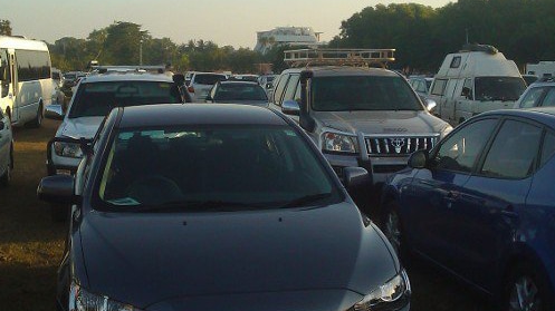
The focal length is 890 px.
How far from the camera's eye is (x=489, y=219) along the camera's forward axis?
5865 mm

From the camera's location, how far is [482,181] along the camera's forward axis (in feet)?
20.2

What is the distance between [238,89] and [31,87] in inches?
249

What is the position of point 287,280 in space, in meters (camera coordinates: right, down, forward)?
(0.05, 0.57, 4.10)

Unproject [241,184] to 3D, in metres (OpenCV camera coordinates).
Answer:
(-0.21, 0.17, 5.26)

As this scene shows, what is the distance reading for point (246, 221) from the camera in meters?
4.72

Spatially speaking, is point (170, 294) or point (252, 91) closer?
point (170, 294)

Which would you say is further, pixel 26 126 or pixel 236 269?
pixel 26 126

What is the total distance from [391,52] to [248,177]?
14288mm

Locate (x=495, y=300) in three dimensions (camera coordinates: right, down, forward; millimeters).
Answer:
(1413, 941, 5800)

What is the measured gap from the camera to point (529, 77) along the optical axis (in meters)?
31.7

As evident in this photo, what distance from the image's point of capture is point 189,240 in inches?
176

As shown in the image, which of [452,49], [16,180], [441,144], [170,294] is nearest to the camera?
[170,294]

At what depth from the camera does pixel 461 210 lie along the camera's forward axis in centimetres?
636

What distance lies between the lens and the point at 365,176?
6.01 meters

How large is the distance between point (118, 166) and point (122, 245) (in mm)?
1024

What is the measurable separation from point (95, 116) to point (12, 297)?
472cm

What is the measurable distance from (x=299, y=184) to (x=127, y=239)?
1251 mm

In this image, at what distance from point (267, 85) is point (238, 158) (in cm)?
3301

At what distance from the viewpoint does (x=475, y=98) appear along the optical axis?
2172 cm

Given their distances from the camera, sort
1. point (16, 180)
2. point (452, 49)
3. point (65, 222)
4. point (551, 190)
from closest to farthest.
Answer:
point (551, 190) < point (65, 222) < point (16, 180) < point (452, 49)

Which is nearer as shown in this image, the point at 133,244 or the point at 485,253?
the point at 133,244

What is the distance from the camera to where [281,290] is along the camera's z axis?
4035 millimetres
